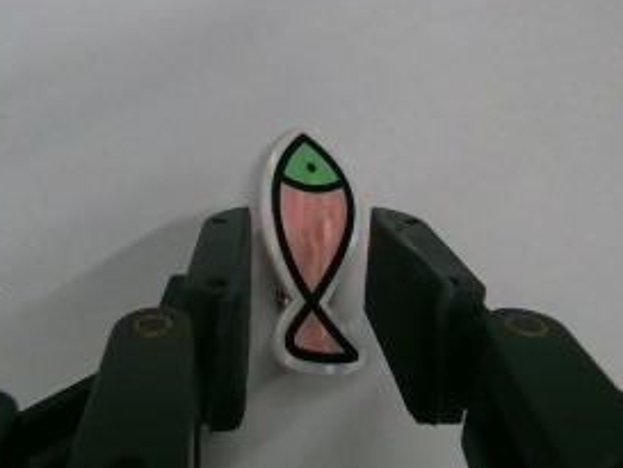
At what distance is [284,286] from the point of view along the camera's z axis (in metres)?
0.105

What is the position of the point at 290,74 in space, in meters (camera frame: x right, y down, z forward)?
(-0.005, -0.039, 0.123)

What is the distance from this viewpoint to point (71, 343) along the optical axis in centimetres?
9.2

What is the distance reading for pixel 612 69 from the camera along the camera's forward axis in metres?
0.159

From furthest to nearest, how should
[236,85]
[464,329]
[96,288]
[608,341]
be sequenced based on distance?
1. [608,341]
2. [236,85]
3. [96,288]
4. [464,329]

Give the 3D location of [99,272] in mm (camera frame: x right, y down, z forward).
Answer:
(-43, 8, 96)

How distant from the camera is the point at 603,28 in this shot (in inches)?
6.36

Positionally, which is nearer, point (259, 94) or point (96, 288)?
point (96, 288)

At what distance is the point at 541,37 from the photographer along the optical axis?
0.153 metres

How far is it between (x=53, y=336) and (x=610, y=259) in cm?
14.2

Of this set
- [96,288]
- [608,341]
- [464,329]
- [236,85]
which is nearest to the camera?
[464,329]

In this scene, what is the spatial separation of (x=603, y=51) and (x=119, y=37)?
14.3 centimetres

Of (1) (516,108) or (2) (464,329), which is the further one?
(1) (516,108)

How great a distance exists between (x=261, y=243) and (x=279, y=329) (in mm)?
22

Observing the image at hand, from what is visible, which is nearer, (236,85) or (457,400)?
(457,400)

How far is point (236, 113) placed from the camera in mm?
116

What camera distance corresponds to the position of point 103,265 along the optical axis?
0.097 m

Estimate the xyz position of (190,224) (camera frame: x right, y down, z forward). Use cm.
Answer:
(-2.7, -0.2, 10.6)

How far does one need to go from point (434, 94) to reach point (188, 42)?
0.215 ft

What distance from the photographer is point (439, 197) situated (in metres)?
0.130

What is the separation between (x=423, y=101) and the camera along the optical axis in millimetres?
134

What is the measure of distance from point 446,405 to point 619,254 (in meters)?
0.095

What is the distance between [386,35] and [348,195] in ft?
0.156
